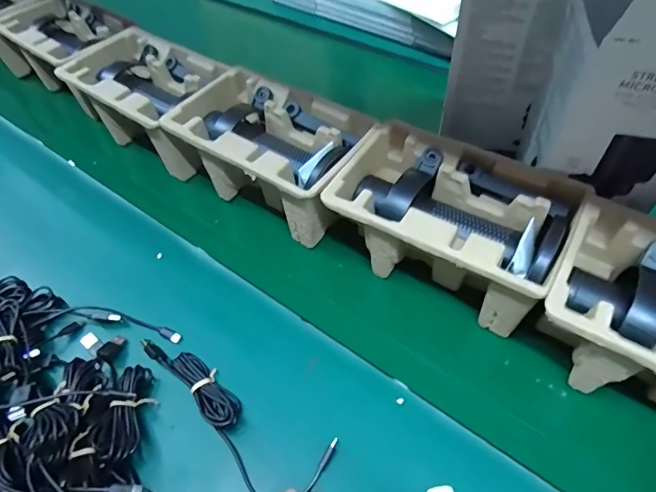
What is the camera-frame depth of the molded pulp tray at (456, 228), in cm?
45.9
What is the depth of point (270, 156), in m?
0.485
